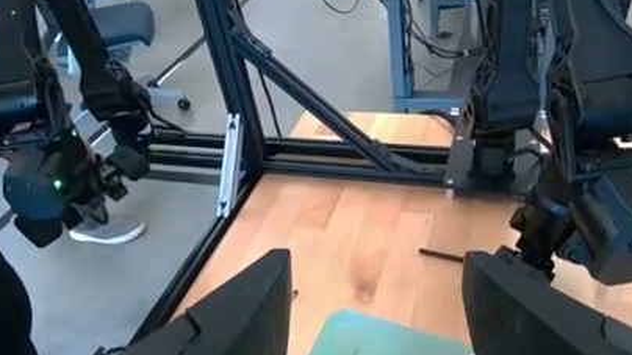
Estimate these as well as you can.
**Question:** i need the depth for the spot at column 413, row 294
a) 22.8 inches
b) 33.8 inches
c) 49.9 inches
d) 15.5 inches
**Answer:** a) 22.8 inches

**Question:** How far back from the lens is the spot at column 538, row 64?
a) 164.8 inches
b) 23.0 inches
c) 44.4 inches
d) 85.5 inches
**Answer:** b) 23.0 inches

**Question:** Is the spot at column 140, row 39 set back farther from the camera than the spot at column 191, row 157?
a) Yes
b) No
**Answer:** a) Yes

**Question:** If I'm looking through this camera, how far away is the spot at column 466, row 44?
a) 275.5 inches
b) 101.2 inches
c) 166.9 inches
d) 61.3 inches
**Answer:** b) 101.2 inches

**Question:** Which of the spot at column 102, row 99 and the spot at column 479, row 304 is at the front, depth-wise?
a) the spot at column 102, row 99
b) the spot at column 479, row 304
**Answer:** b) the spot at column 479, row 304

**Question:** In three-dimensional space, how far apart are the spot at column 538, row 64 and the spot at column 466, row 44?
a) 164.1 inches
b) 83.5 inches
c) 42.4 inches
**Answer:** b) 83.5 inches

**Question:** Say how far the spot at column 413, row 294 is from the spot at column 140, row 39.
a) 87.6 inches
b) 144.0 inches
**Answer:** a) 87.6 inches

